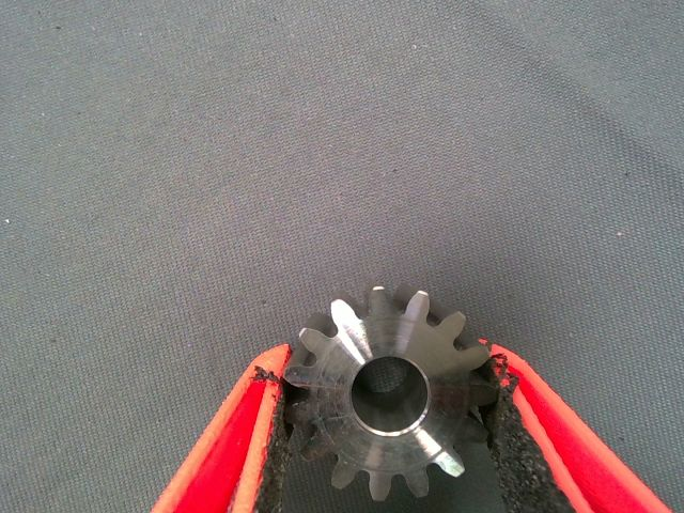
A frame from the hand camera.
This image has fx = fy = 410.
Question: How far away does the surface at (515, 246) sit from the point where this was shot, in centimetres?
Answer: From the viewpoint of this photo, the surface at (515, 246) is 10.7 cm away.

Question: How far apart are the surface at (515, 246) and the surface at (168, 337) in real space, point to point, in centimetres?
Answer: distance from the surface at (515, 246) to the surface at (168, 337) is roughly 9.3 cm

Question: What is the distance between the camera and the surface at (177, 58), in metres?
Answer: From the lens, the surface at (177, 58) is about 0.105 m away.

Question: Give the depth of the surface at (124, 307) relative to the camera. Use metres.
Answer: From where the picture was taken, the surface at (124, 307) is about 0.104 m away.

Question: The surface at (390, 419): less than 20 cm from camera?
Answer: yes

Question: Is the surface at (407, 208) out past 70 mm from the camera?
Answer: yes

